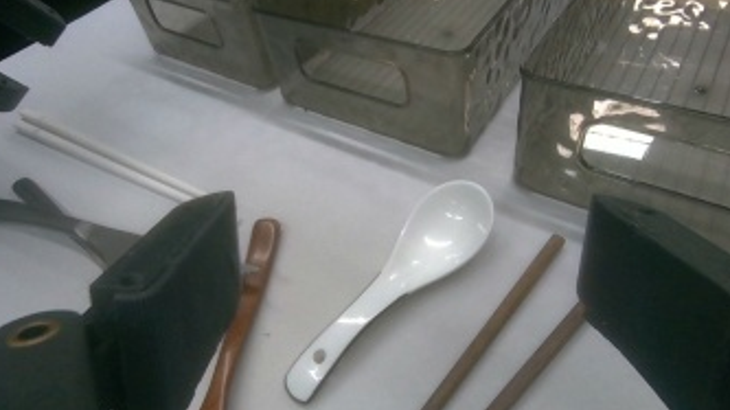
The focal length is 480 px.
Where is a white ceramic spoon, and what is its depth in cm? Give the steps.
Location: (448, 224)
Opposite edges: (287, 387), (482, 192)
Size in the image = sqrt((482 - 287)^2 + (387 - 192)^2) = 276 px
Physical size ≈ 13.8 cm
Depth = focal length * physical size / size in the image = 480 * 13.8 / 276 = 24.0 cm
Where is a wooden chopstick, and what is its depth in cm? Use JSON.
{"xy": [549, 253], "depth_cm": 24.0}
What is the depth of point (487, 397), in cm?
20.0
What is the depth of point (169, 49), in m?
0.417
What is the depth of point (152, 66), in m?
0.427
